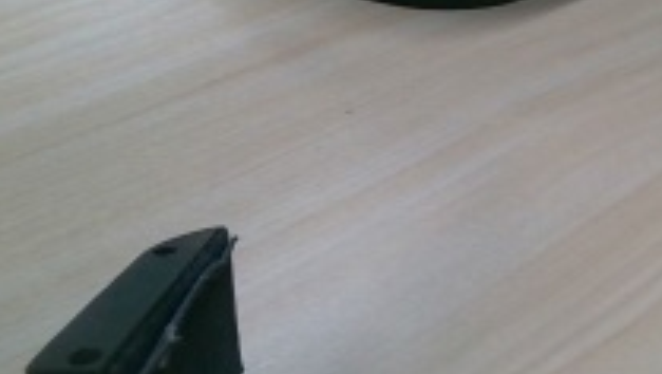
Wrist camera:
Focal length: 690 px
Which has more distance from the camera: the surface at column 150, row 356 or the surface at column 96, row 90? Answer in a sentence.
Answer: From the camera's viewpoint, the farther of the surface at column 96, row 90 and the surface at column 150, row 356 is the surface at column 96, row 90.
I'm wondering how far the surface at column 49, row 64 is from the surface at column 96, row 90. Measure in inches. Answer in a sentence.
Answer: distance from the surface at column 96, row 90 to the surface at column 49, row 64 is roughly 0.5 inches
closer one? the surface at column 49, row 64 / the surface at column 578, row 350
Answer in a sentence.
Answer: Depth-wise, of the surface at column 49, row 64 and the surface at column 578, row 350, the nearer is the surface at column 578, row 350.
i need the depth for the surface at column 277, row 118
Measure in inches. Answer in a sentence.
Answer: Seen from the camera, the surface at column 277, row 118 lies at a depth of 7.1 inches.
